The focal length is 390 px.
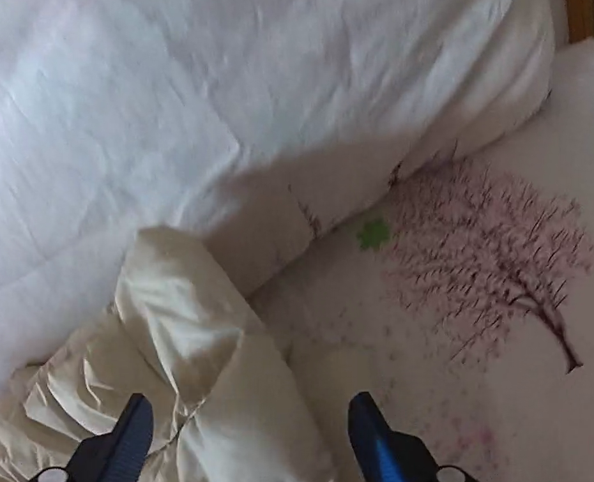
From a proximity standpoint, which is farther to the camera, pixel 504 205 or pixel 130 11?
pixel 504 205

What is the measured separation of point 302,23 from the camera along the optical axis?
0.364 feet

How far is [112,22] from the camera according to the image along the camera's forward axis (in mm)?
91

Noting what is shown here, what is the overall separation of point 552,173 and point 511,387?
0.131 m

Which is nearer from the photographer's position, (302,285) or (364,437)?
(364,437)

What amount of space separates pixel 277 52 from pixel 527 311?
149 mm

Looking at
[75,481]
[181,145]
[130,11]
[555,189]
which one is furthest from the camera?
[555,189]

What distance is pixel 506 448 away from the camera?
4.98 inches

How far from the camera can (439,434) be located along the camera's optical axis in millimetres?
143

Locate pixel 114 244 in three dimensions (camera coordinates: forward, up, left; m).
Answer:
(0.146, 0.000, 0.072)

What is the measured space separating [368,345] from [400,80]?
119 mm

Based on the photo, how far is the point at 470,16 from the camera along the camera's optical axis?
13.4cm

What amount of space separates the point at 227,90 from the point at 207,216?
2.05 inches

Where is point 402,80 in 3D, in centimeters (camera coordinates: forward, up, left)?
(14.2, 6.3, -4.2)

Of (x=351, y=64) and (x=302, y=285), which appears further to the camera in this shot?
(x=302, y=285)

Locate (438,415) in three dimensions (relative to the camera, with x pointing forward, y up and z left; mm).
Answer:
(148, -71, -62)

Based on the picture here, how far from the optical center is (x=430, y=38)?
13.4 centimetres

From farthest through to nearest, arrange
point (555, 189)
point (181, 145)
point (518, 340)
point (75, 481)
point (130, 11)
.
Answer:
point (555, 189), point (518, 340), point (181, 145), point (130, 11), point (75, 481)

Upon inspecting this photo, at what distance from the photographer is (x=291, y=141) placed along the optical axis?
0.140 m

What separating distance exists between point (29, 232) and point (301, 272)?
0.479 ft

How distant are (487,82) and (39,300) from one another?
242 mm

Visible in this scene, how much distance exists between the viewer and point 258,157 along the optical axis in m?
0.139

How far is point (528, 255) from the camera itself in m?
0.175
